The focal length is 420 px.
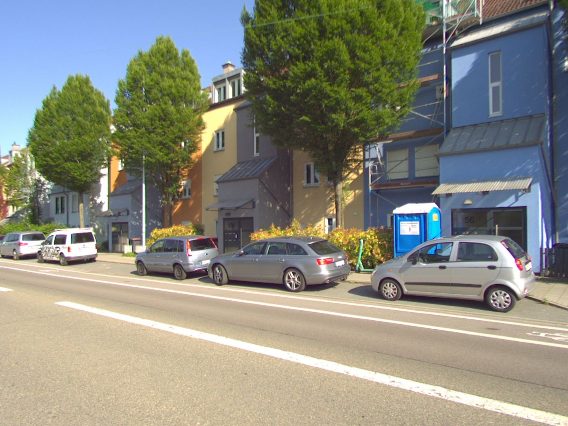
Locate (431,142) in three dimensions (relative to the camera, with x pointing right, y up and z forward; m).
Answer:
(5.93, 2.75, 17.51)

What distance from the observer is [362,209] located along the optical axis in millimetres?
19471

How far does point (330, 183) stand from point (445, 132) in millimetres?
4690

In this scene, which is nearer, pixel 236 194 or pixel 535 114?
pixel 535 114

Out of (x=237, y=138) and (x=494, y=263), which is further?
(x=237, y=138)

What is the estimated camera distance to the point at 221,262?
13.2 m

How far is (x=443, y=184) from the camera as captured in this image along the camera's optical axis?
1672cm

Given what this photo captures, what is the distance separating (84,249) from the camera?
21237mm

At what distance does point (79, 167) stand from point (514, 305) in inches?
1083

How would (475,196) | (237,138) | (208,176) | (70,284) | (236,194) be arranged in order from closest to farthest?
(70,284) < (475,196) < (236,194) < (237,138) < (208,176)

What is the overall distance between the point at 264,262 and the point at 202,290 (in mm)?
1948

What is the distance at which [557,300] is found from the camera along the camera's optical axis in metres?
9.47

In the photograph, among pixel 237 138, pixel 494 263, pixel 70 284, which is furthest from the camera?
pixel 237 138

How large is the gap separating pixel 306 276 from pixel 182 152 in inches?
527

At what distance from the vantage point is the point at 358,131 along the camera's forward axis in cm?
1502

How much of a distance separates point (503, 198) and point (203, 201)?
17320mm

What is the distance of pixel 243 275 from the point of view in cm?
1275

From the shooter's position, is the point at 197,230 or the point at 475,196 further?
the point at 197,230

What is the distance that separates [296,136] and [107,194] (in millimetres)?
24000

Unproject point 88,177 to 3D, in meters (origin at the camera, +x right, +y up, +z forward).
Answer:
(-13.81, 2.44, 28.58)

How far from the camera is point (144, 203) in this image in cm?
2263

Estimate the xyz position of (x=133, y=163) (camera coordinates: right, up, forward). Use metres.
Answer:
(-8.24, 2.64, 22.38)

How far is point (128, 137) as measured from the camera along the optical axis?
2195cm
